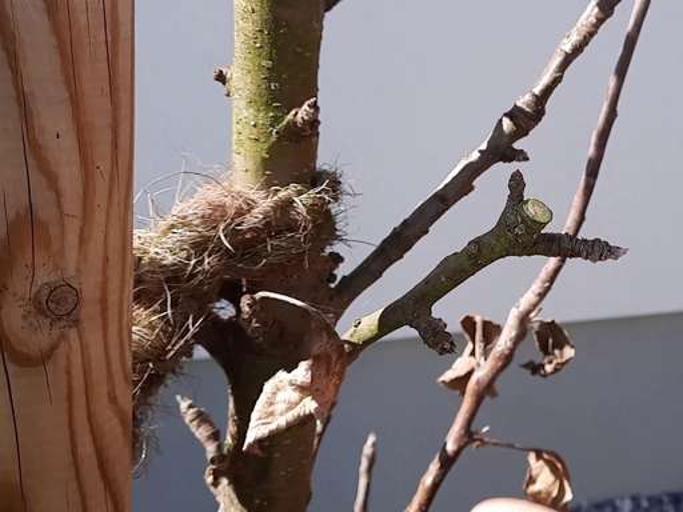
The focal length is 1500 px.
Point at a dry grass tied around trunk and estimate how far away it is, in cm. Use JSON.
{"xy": [218, 264], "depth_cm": 52.7}
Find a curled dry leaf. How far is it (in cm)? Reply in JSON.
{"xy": [300, 384], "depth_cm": 47.6}
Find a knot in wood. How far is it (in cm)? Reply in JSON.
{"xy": [58, 300], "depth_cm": 41.2}
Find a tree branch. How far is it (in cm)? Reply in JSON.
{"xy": [471, 262], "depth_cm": 49.0}
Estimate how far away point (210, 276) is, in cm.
53.0
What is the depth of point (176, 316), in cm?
52.5
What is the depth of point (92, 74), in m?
0.40
